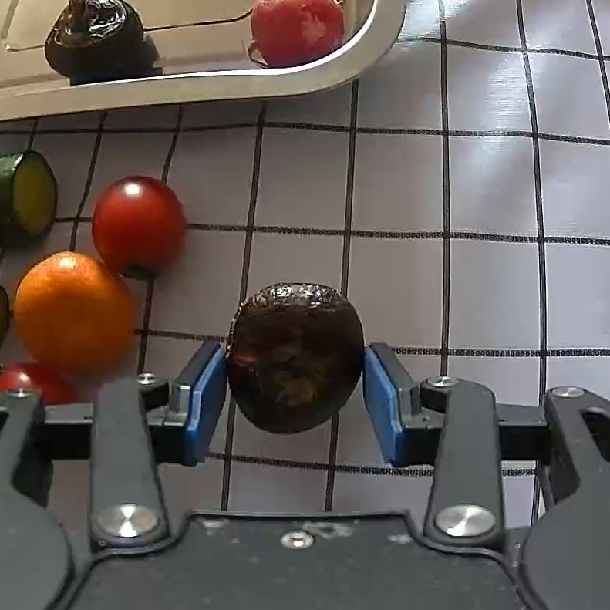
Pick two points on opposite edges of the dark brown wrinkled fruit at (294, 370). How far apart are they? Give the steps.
Actual size ≈ 3.9 cm
Opposite edges: (294, 283), (294, 432)
Size in pixels = 432 − 283 = 149 px
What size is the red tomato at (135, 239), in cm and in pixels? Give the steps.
Actual size ≈ 3.5 cm
Opposite edges: (129, 275), (148, 176)
Size in pixels = √((148 − 129)² + (275 − 176)²) = 101 px
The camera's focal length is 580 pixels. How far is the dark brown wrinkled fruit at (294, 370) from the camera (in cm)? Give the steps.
Depth = focal length × actual size ÷ size in pixels = 580 × 3.9 ÷ 149 = 15.2 cm
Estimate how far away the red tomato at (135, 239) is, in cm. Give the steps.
Depth = focal length × actual size ÷ size in pixels = 580 × 3.5 ÷ 101 = 20.1 cm
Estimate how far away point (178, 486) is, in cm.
18.5
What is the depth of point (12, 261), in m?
0.218
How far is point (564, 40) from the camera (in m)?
0.222
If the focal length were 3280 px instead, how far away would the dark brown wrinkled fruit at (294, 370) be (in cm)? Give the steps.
Depth = focal length × actual size ÷ size in pixels = 3280 × 3.9 ÷ 149 = 85.9 cm
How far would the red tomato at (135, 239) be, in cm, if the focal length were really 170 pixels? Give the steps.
Depth = focal length × actual size ÷ size in pixels = 170 × 3.5 ÷ 101 = 5.9 cm
